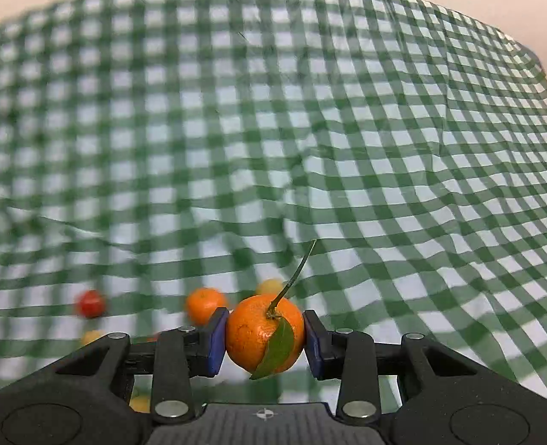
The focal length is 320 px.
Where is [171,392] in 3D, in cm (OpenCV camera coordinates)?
(-2.2, 3.7, 6.0)

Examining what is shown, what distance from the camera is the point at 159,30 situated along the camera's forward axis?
470mm

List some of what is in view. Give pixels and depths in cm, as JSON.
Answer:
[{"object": "leafy stemmed mandarin", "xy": [264, 339], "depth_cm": 11.2}]

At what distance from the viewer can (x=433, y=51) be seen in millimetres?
582

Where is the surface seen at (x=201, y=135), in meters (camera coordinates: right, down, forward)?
(-0.113, -0.140, 0.487)

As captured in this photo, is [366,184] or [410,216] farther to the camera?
[366,184]

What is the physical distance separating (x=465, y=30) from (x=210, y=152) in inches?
30.48

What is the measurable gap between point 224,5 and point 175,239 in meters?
0.441

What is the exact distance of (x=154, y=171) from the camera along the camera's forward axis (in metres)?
0.458

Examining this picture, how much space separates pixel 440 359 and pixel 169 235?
365 millimetres

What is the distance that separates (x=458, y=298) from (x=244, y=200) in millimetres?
296

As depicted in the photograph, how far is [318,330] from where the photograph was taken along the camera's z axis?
4.25 inches

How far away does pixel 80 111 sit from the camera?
445 millimetres

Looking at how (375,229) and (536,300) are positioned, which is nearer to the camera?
(536,300)

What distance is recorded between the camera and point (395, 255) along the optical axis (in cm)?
35.6

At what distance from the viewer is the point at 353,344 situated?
0.088m

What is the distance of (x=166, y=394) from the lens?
6.0 centimetres

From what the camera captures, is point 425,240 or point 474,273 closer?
point 474,273
